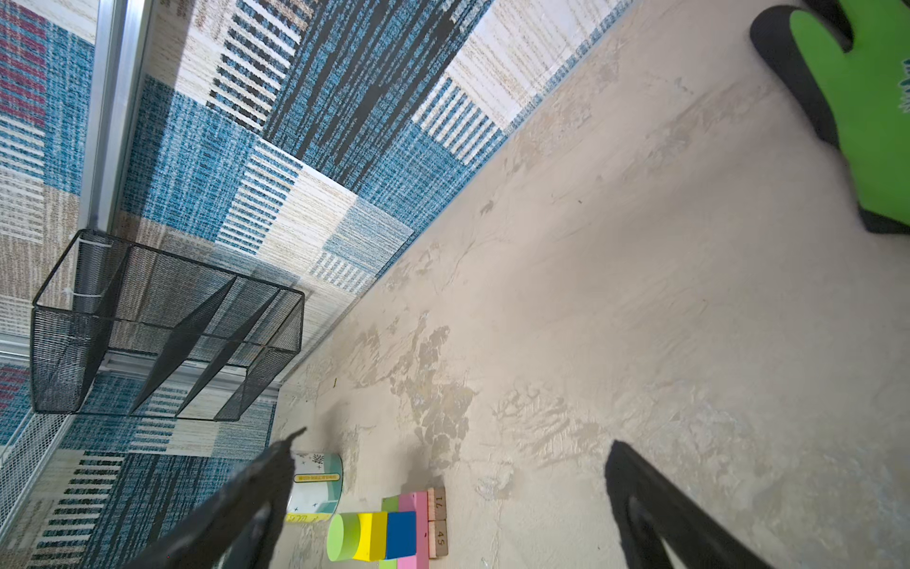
> In a straight line, how far is the green glove at <813, 52> from the fingertips, in cm? Round it. Don't use digits.
Twenty-nine centimetres.
